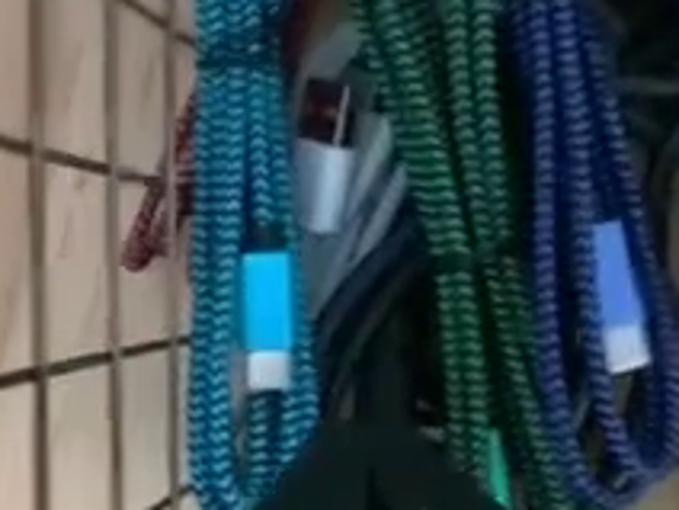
<question>In terms of depth, which comes first from the camera: the spot at pixel (196, 396) or the spot at pixel (168, 447)?</question>
<answer>spot at pixel (196, 396)</answer>
<question>How far does the spot at pixel (126, 277) lie from the point of view of this shot, in cm? Round it.</question>
<answer>22</answer>
<question>The spot at pixel (667, 184) from the spot at pixel (168, 447), distance, in cm? Round it.</question>
<answer>11</answer>
<question>What's the depth to the spot at pixel (382, 36), in cm? Round it.</question>
<answer>18</answer>
<question>Estimate the distance between the camera and the spot at pixel (667, 184). Report lengths in cm. Round it.</question>
<answer>19</answer>
<question>Estimate how far from the lens the spot at pixel (8, 469) is. Report lengths in cm. Round it.</question>
<answer>22</answer>
